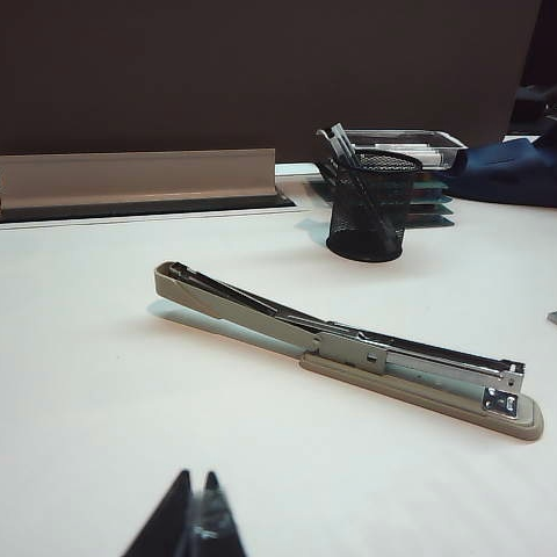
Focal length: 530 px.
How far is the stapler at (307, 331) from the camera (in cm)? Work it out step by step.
Actual size ~ 28.8 cm
Edges: (154, 282), (538, 406)
Size in the image = sqrt((538 - 154)**2 + (406 - 282)**2) = 404 px
Distance = focal length * actual size / size in the image = 530 * 28.8 / 404 = 37.8 cm
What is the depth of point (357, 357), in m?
0.374
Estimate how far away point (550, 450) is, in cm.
32.5
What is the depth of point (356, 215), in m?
0.547
